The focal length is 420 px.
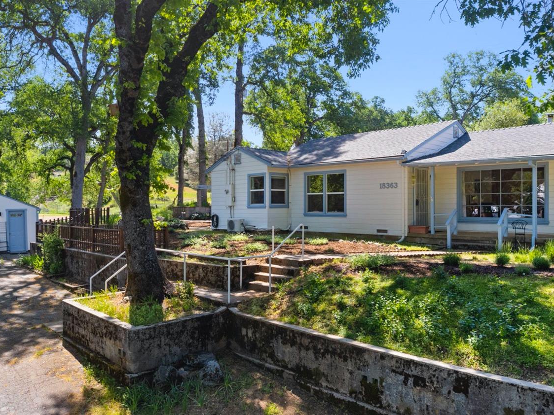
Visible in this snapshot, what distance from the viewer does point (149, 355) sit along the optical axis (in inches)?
234

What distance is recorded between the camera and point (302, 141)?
34596 millimetres

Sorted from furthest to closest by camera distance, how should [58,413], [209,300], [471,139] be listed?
1. [471,139]
2. [209,300]
3. [58,413]

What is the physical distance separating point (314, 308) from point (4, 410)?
4.29m

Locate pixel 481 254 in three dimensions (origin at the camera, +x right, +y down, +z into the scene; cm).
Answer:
(478, 109, 997)

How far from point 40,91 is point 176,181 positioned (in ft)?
126

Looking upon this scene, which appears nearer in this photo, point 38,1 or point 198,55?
point 198,55

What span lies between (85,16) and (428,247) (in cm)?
1856

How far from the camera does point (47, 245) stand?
14.2m

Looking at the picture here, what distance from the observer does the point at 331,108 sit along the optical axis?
1300 inches

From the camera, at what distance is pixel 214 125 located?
4425 cm

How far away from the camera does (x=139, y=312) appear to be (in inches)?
251

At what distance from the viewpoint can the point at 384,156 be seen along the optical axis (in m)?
13.3

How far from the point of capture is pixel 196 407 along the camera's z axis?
5257 millimetres

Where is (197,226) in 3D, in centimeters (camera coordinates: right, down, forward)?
(-370, 88, 1946)

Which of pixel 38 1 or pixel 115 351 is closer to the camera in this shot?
pixel 115 351

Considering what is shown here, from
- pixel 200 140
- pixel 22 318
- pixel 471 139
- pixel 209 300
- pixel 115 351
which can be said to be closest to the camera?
pixel 115 351

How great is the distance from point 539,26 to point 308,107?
90.6 feet

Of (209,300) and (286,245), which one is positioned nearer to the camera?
(209,300)

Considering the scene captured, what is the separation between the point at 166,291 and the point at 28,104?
19208mm

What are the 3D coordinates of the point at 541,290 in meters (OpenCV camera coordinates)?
(3.66, 1.15, 5.92)

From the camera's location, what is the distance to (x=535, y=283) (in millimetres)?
6259

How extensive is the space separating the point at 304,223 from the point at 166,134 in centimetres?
920
